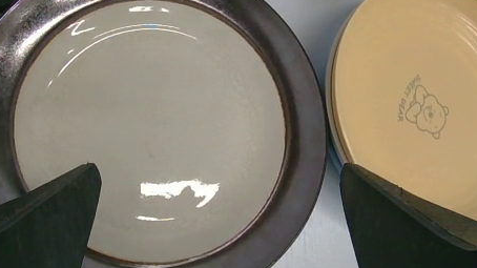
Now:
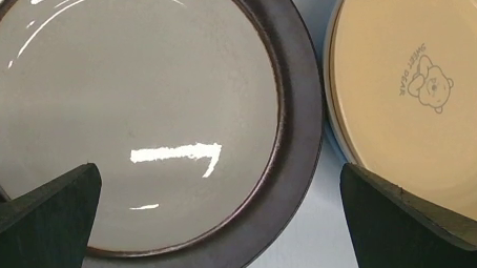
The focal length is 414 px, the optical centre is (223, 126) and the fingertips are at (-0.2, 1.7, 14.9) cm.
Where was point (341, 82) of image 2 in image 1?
[343, 108]
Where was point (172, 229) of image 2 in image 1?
[188, 243]
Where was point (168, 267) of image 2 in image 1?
out of view
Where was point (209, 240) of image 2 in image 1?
[222, 253]
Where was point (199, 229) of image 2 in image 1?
[213, 243]
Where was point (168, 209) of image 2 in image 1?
[184, 224]
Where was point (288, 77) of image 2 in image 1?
[293, 104]
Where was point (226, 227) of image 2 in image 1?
[238, 241]
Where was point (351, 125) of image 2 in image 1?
[353, 147]
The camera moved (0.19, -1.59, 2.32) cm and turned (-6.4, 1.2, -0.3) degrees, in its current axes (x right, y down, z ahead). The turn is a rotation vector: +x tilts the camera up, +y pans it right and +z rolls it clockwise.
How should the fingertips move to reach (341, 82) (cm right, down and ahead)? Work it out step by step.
In image 1: (343, 108)
Lens distortion: small
Without the rotation = (343, 108) rotated by (6.4, -1.2, 0.3) degrees = (335, 62)
Shift in y = 62 - 82 = -20 px
Pixels from centre = 62 - 126 = -64 px
Depth = (focal length * move down - pixels from centre * move ahead) / shift = (414 * (-1.59) - (-64) * 2.32) / (-20) = (-658.26 - (-148.48)) / (-20) = -509.78 / (-20) = 25.5 cm
Right of the camera = (x - centre x) * depth / focal length = (341 - 223) * 25.5 / 414 = 7.3 cm
Down from the camera = (y - centre y) * depth / focal length = (82 - 126) * 25.5 / 414 = -2.7 cm
Offset = (right, down, depth) - fingertips = (7.3, -2.7, 25.5) - (-0.2, 1.7, 14.9) = (7.5, -4.4, 10.6) cm
Would the fingertips close on that exact spot? no
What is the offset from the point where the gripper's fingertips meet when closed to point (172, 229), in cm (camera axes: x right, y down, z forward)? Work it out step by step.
In image 1: (188, 243)
Lens distortion: small
Without the rotation = (188, 243) rotated by (6.4, -1.2, 0.3) degrees = (180, 194)
Shift in y = 194 - 229 = -35 px
Pixels from centre = 194 - 126 = 68 px
Depth = (focal length * move down - pixels from centre * move ahead) / shift = (414 * (-1.59) - 68 * 2.32) / (-35) = (-658.26 - 157.76) / (-35) = -816.02 / (-35) = 23.3 cm
Right of the camera = (x - centre x) * depth / focal length = (172 - 223) * 23.3 / 414 = -2.9 cm
Down from the camera = (y - centre y) * depth / focal length = (229 - 126) * 23.3 / 414 = 5.8 cm
Offset = (right, down, depth) - fingertips = (-2.9, 5.8, 23.3) - (-0.2, 1.7, 14.9) = (-2.7, 4.1, 8.4) cm
Would the fingertips close on that exact spot? no
